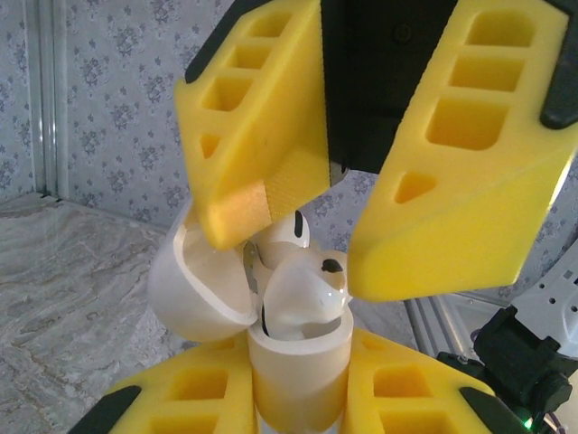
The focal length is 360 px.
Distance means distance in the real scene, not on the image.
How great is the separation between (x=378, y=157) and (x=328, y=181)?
0.024 m

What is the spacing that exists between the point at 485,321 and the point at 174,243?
0.709 metres

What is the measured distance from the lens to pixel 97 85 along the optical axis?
63.3 cm

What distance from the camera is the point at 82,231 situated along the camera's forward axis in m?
0.577

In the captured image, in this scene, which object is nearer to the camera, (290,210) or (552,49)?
(552,49)

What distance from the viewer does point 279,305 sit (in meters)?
0.068

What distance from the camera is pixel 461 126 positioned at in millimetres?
61

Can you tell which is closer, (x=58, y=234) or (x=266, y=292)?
(x=266, y=292)

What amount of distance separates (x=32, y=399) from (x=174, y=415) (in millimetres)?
367

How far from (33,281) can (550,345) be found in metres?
0.594

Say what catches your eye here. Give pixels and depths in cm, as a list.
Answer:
- lid [194, 289]: 6.3 cm
- back bud [287, 231]: 8.8 cm
- case [293, 363]: 6.5 cm

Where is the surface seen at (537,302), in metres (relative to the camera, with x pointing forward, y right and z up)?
(0.359, 0.250, -0.087)

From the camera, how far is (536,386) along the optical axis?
34.9cm

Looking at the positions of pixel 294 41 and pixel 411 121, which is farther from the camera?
pixel 294 41

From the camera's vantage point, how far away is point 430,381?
0.068 m

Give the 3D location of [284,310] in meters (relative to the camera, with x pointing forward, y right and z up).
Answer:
(0.067, -0.002, -0.018)

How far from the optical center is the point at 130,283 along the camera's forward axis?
49.4cm

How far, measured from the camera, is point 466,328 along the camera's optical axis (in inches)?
23.65
